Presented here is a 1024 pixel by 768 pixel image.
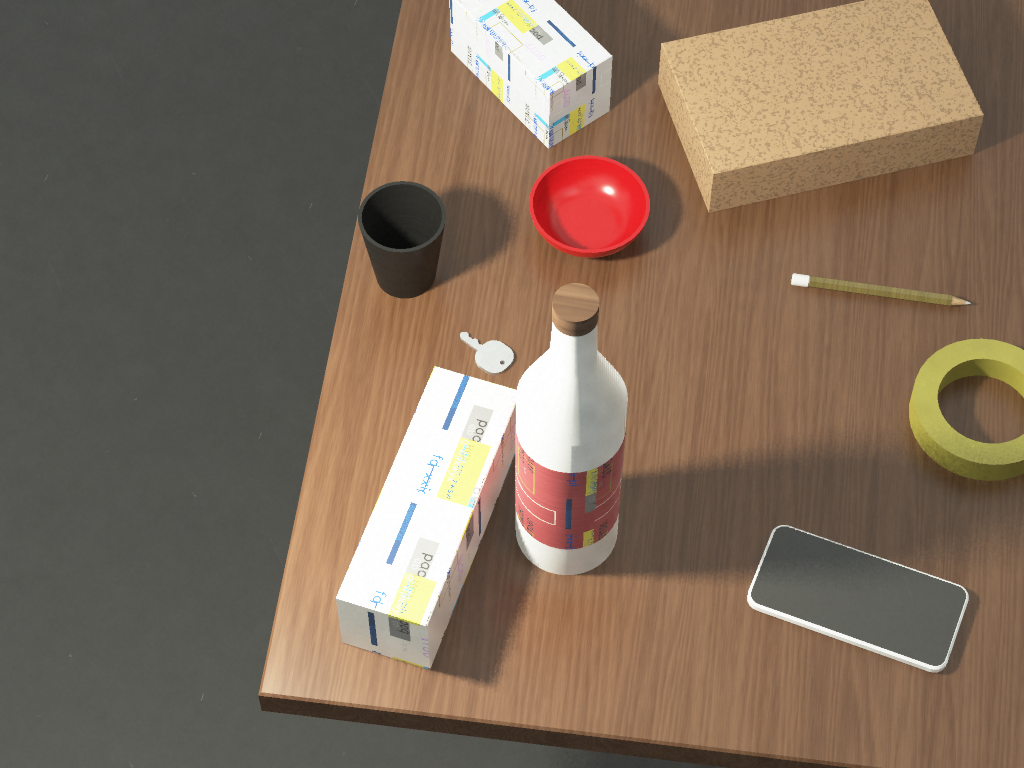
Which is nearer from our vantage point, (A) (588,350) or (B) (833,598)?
(A) (588,350)

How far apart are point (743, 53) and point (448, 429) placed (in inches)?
17.37

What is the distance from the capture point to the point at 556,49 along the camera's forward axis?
1.906m

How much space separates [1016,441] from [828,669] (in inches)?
9.20

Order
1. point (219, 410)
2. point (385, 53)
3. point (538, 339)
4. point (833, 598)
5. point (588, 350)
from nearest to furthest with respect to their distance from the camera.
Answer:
point (588, 350) → point (833, 598) → point (538, 339) → point (219, 410) → point (385, 53)

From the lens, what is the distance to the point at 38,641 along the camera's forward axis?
244.1 cm

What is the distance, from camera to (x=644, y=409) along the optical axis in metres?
1.807

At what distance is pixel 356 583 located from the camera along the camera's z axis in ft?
5.403

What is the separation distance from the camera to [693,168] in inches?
75.74

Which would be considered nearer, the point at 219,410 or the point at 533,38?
the point at 533,38

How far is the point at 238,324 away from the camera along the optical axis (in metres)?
2.652

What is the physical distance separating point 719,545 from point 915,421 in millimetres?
182

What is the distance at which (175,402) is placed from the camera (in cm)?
259.7

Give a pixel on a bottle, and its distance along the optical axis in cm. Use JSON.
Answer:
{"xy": [570, 443], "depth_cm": 157.2}

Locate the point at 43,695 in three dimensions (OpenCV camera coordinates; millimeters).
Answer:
(-480, 319, 2408)

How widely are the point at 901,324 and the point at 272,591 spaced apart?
87.8cm

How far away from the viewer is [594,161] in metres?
1.901

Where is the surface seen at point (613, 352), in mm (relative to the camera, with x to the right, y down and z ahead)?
(79, -25, 1835)
